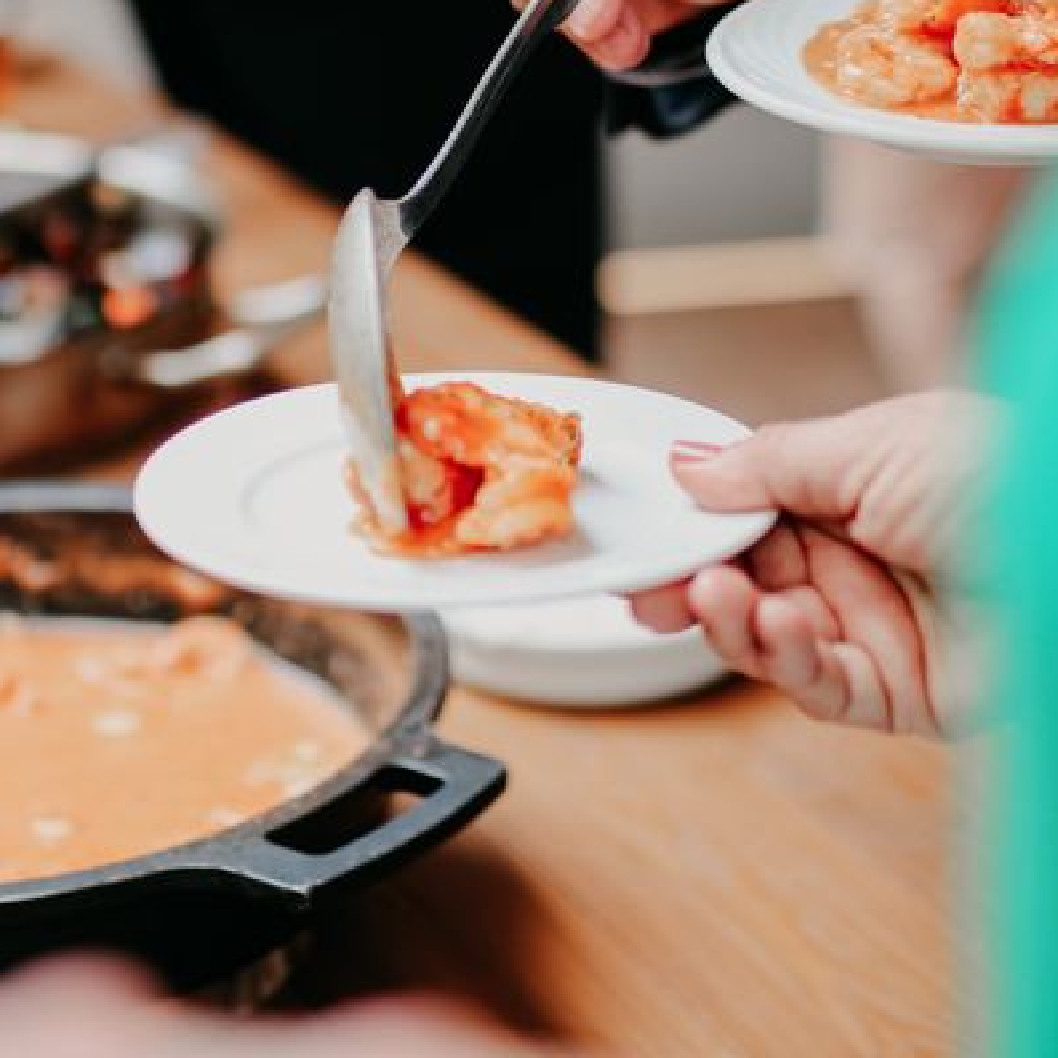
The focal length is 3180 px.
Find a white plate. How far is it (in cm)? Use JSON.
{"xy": [310, 539], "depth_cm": 81.1}
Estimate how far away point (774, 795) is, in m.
1.122
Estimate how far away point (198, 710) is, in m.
1.133
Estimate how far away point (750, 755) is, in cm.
114.8
